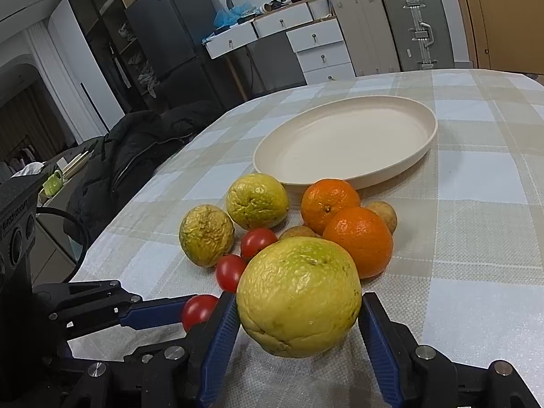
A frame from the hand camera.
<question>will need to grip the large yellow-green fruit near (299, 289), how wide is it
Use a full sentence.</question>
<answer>The true width of the large yellow-green fruit near (299, 289) is 53 mm.</answer>
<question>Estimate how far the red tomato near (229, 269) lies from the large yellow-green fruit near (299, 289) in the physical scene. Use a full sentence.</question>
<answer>The vector from the large yellow-green fruit near (299, 289) to the red tomato near (229, 269) has a length of 94 mm.</answer>
